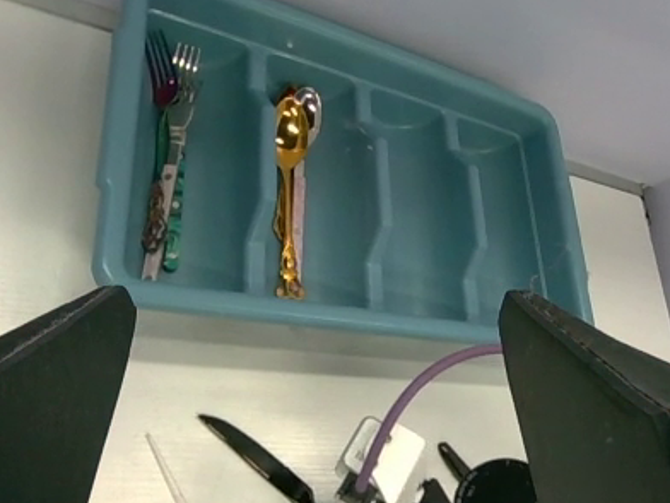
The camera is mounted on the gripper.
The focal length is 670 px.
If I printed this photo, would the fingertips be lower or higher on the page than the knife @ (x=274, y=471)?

higher

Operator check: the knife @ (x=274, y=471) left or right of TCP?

left

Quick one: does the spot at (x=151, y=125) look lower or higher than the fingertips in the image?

higher

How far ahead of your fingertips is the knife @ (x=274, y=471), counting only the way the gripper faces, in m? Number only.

0.110

